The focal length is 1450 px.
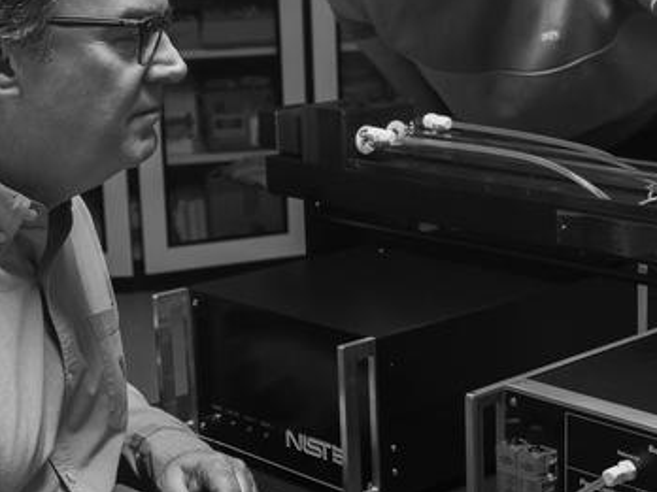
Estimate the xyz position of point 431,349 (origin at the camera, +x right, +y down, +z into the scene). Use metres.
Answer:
(0.10, 0.10, 1.38)

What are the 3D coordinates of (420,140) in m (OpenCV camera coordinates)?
(0.10, -0.11, 1.57)

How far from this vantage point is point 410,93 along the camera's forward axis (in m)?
2.08

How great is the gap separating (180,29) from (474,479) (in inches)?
142

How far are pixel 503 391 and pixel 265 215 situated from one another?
3747mm

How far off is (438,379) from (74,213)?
383 millimetres

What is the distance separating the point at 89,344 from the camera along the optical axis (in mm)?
1428

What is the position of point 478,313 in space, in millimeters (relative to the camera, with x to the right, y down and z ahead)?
(146, 66, 1405)

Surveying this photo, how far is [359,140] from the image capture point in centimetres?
158

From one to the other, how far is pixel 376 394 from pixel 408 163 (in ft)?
1.08

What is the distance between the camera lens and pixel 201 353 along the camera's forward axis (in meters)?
1.56

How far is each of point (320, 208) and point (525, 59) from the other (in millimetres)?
365

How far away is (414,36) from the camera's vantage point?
1964mm

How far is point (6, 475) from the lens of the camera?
1200mm

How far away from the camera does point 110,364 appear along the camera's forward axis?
4.80ft

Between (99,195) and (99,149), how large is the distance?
3.37 metres

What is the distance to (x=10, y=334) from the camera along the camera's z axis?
1.24 metres

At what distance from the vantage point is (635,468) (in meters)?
1.08
